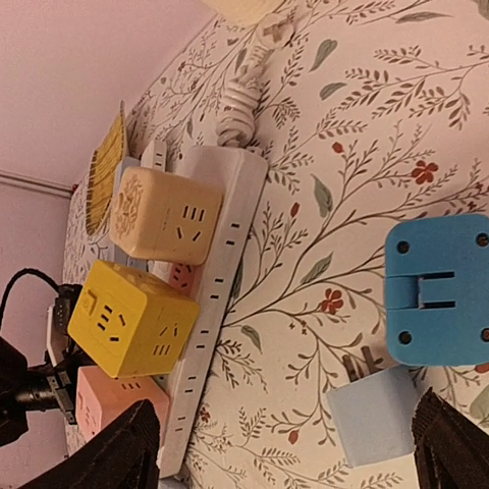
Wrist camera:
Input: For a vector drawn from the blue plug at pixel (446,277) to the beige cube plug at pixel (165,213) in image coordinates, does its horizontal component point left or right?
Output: left
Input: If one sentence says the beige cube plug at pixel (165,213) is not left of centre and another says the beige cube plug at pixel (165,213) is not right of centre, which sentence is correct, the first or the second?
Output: the second
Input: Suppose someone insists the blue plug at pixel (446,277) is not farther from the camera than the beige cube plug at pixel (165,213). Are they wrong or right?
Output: right
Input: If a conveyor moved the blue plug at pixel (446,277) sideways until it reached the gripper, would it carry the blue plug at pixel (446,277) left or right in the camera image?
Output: left
